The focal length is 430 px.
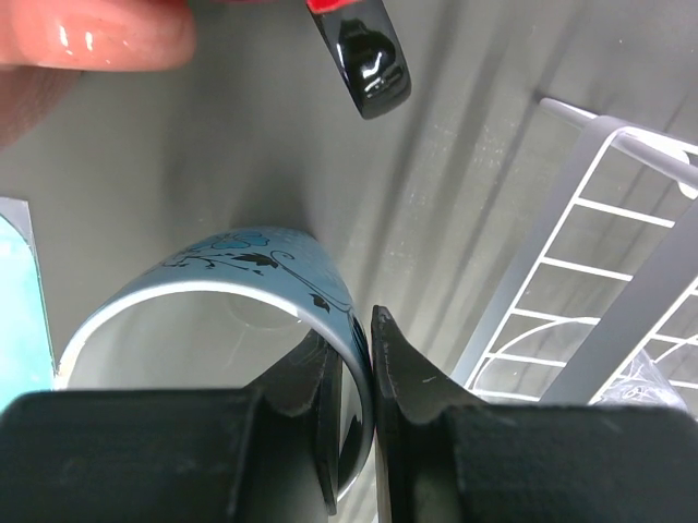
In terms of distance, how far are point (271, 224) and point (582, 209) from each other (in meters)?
0.151

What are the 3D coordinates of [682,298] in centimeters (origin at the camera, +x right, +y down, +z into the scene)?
(7.7, 0.8, 9.8)

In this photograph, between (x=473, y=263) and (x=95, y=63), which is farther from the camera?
(x=473, y=263)

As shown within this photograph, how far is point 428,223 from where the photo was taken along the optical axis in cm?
20.4

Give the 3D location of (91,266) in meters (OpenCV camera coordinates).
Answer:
(-0.125, 0.002, 0.200)

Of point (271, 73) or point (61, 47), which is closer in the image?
point (61, 47)

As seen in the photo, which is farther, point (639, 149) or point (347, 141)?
point (347, 141)

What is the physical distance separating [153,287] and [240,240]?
47 millimetres

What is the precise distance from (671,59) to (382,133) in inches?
4.83

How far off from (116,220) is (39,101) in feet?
0.247

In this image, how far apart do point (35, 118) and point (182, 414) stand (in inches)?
5.17

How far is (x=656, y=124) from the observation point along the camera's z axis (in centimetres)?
18.8

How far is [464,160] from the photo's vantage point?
18.9cm

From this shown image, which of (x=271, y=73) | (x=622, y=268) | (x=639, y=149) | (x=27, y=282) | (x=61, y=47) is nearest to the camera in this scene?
(x=61, y=47)

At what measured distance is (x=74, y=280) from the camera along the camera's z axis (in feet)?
0.665

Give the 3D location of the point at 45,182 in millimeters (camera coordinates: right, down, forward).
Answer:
(-130, -34, 178)

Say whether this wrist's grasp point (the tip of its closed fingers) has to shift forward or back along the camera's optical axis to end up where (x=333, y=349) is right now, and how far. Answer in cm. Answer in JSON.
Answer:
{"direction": "back", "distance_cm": 4.5}

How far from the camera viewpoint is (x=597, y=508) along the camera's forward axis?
29 millimetres

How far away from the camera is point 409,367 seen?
0.297ft

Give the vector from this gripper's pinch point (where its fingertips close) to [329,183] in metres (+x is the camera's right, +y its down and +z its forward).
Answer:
(-0.012, -0.054, 0.040)

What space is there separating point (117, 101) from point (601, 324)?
0.186 meters

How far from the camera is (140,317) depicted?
5.41 inches

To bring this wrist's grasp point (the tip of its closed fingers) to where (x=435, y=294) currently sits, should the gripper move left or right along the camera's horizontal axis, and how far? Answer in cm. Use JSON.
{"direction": "right", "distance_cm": 4.2}

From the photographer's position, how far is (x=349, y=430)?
0.404 ft

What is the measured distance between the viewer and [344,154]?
183mm

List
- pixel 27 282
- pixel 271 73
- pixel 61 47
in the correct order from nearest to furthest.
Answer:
pixel 61 47 < pixel 271 73 < pixel 27 282

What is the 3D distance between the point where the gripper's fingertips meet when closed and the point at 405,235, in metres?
0.069
